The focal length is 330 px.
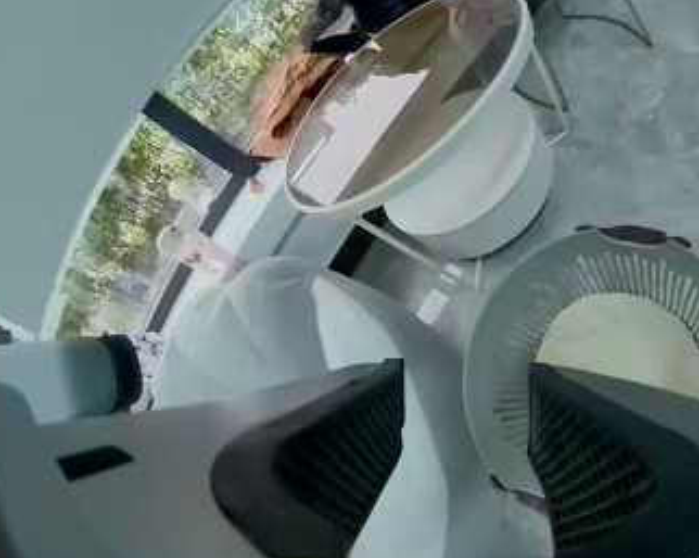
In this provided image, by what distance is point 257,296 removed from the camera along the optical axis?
0.729 metres

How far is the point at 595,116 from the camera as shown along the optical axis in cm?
63.4

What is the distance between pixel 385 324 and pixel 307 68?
0.757 meters

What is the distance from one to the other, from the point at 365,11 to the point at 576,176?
2.522 feet

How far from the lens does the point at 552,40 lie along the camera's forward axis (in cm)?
82.5

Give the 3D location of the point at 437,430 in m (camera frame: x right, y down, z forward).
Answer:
(0.117, 0.229, 0.472)

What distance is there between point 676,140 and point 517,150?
1.361 ft

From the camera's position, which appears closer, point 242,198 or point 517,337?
point 517,337

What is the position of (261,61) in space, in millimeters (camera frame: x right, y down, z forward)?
(-375, -772, 1095)

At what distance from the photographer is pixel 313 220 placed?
1031 millimetres

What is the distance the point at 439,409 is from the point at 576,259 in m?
0.309

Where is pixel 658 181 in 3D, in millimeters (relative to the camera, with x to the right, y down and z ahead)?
(662, -189, 480)

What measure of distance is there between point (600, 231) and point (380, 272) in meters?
0.793

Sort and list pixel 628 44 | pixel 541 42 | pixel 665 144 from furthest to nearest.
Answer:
pixel 541 42 → pixel 628 44 → pixel 665 144

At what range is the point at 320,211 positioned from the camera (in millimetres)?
553

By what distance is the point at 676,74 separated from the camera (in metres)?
0.460

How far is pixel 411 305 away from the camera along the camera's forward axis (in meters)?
0.941

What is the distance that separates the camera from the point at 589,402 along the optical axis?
6.6 centimetres

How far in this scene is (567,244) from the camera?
367 mm

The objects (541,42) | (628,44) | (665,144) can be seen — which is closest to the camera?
(665,144)

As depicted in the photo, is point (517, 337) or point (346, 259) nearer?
point (517, 337)

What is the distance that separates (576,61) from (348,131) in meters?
0.789

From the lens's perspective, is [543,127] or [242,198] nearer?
[543,127]
